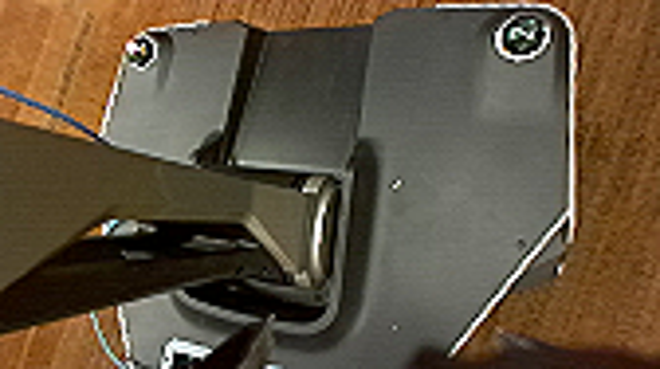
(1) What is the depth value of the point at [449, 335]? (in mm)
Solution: About 348 millimetres
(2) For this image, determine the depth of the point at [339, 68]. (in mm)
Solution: About 500 millimetres
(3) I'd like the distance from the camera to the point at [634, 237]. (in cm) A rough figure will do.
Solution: About 57 centimetres
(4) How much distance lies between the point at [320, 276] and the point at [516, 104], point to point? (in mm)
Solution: About 282 millimetres
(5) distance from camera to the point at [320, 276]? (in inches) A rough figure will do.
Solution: About 14 inches
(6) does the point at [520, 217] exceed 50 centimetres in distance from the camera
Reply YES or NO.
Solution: NO
